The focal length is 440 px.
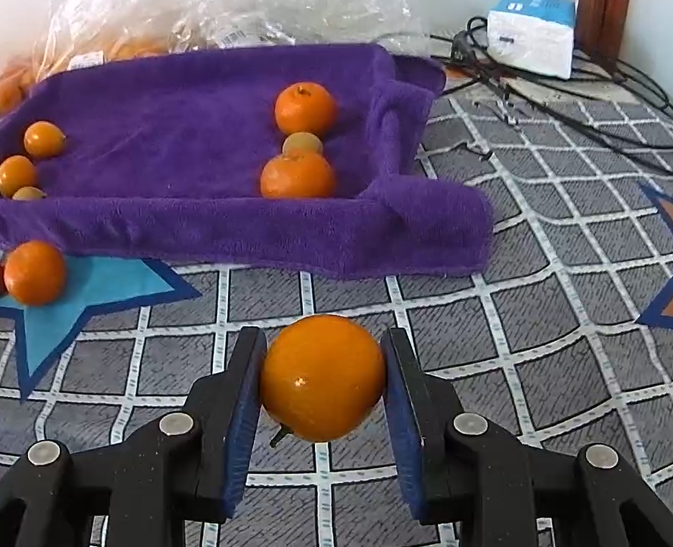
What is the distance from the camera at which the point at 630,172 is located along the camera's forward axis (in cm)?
26.5

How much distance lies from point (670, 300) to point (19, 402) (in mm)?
342

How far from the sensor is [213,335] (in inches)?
8.03

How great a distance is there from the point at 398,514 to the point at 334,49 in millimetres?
329

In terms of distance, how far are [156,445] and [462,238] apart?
173 millimetres

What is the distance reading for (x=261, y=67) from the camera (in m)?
0.344

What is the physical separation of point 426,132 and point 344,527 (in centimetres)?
25.5

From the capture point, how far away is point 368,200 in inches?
8.03

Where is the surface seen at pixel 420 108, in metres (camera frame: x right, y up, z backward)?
(0.052, 0.101, -0.256)

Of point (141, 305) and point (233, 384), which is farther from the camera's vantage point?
point (141, 305)

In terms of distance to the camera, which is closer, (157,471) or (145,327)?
(157,471)

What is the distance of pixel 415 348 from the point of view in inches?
7.62

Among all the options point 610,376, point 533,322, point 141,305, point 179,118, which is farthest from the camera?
point 179,118

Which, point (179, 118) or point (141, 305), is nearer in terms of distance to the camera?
point (141, 305)

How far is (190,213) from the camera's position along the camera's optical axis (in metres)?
0.211

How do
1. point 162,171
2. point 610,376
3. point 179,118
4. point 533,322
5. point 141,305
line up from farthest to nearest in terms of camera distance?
point 179,118 > point 162,171 > point 141,305 > point 533,322 > point 610,376

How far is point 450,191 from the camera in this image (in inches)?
8.09

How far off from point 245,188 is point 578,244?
200 mm

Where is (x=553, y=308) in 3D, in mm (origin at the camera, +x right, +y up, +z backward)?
(103, -19, -194)

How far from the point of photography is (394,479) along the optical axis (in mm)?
157

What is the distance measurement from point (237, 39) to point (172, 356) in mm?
308

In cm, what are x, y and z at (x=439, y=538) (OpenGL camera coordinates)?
(3.8, -9.8, -13.8)

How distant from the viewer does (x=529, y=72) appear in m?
0.377
